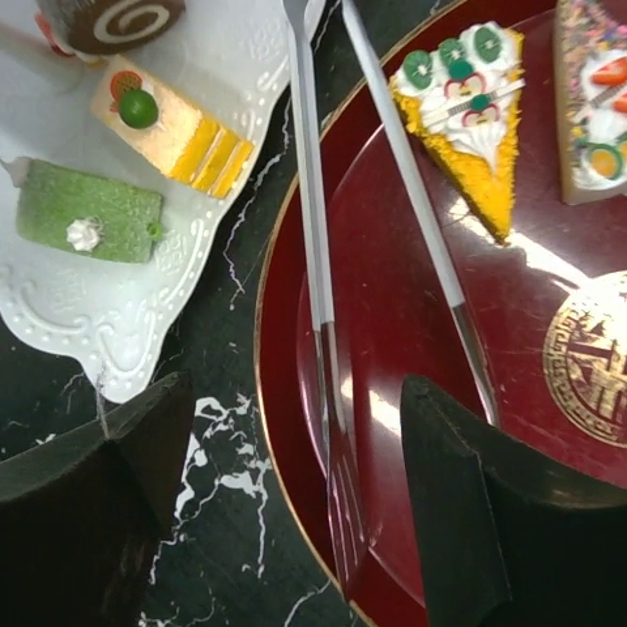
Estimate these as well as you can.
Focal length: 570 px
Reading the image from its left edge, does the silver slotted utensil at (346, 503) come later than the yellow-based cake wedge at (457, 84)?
No.
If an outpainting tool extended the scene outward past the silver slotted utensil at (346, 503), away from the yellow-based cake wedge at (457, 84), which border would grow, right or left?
Left.
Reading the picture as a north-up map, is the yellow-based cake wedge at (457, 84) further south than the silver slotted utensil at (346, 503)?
No.
